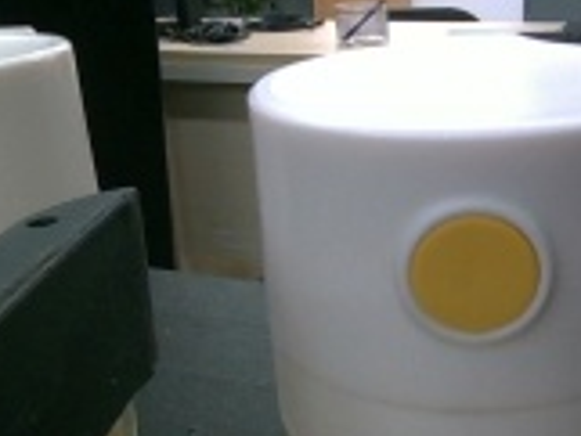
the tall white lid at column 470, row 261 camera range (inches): 3.2
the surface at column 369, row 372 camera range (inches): 3.6
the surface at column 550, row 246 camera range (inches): 3.2
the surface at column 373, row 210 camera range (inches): 3.3
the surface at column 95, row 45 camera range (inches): 58.0
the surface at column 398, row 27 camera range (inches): 77.9
